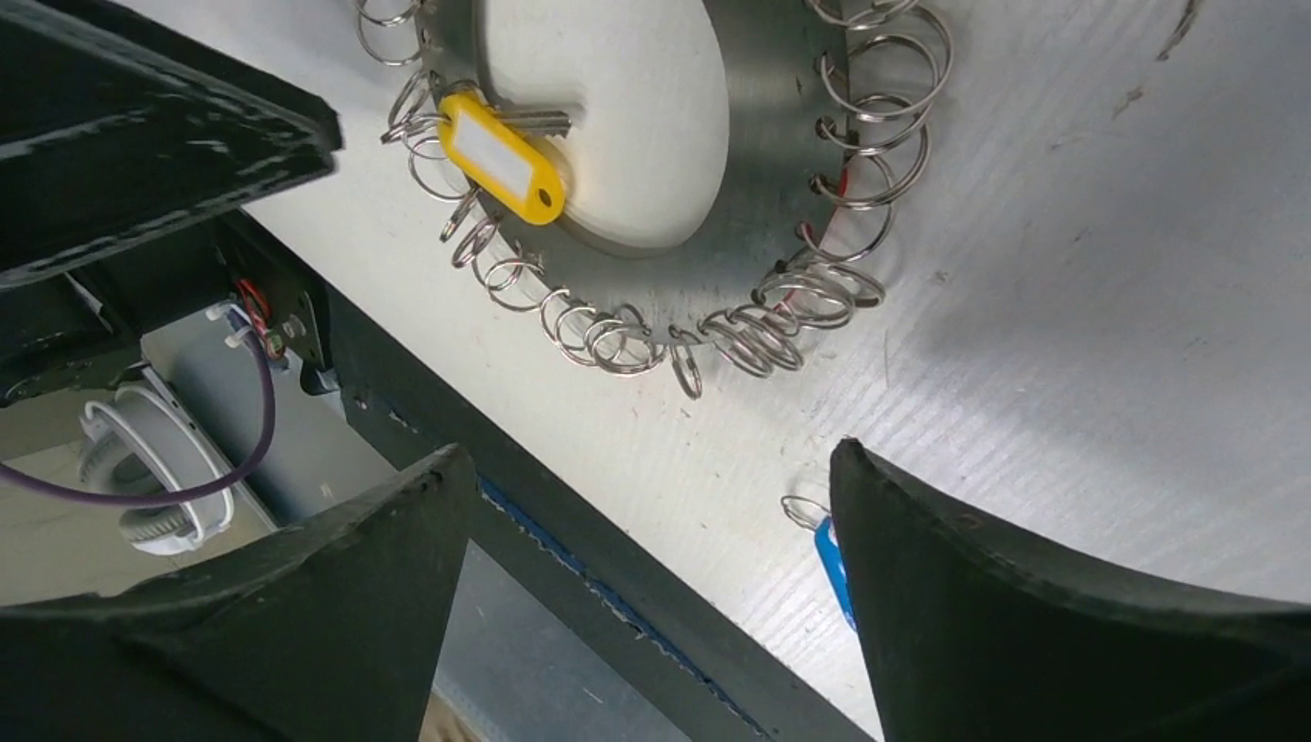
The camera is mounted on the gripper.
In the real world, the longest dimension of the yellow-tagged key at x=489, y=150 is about 5 cm.
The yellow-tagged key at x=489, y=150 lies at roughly 20 cm from the camera.
